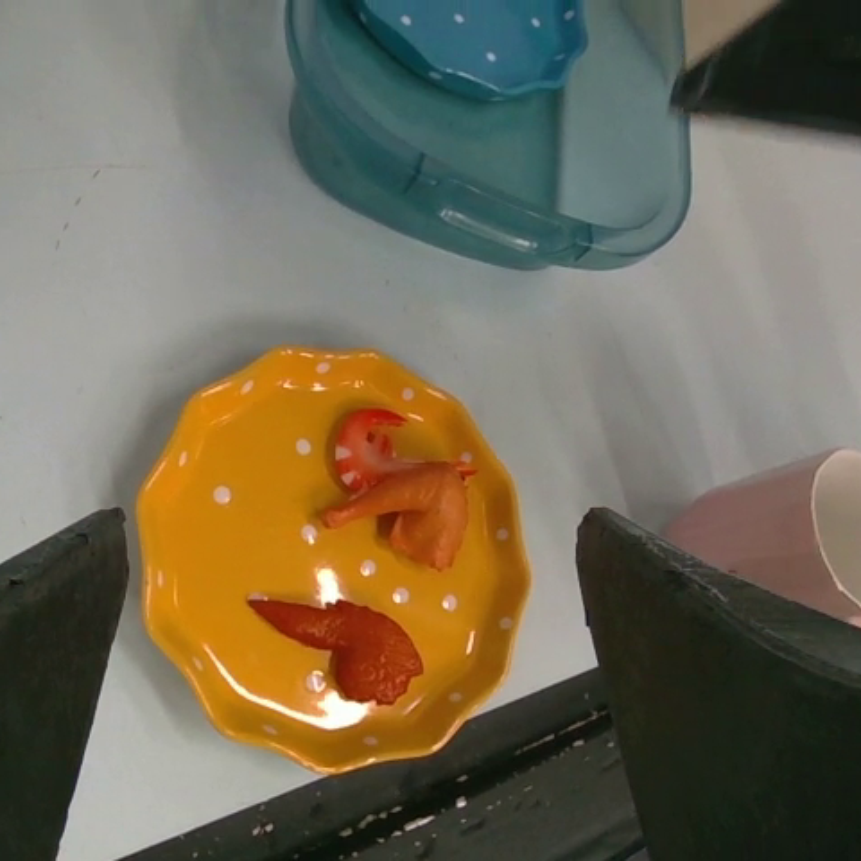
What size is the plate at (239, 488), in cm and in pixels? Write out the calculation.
Physical size ≈ 19.2 cm
Edges: (321, 353), (348, 770)
Size in pixels = sqrt((348 - 321)^2 + (770 - 353)^2) = 418 px
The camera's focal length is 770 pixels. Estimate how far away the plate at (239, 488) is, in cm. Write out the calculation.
Depth = focal length * physical size / size in pixels = 770 * 19.2 / 418 = 35.4 cm
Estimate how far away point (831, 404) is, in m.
0.585
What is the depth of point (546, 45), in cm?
54.6
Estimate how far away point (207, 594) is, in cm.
33.6
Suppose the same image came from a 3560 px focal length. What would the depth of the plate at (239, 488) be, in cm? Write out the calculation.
Depth = focal length * physical size / size in pixels = 3560 * 19.2 / 418 = 163.5 cm
